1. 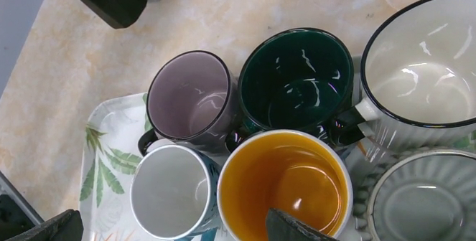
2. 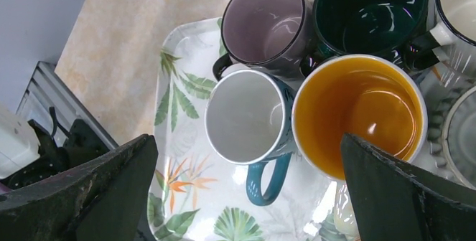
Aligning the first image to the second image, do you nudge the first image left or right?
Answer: right
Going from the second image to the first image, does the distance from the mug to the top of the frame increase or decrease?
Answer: increase
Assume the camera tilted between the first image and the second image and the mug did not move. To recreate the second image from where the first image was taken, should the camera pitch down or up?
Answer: down
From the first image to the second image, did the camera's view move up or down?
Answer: down
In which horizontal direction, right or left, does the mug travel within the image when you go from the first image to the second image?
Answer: right
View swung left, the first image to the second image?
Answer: yes
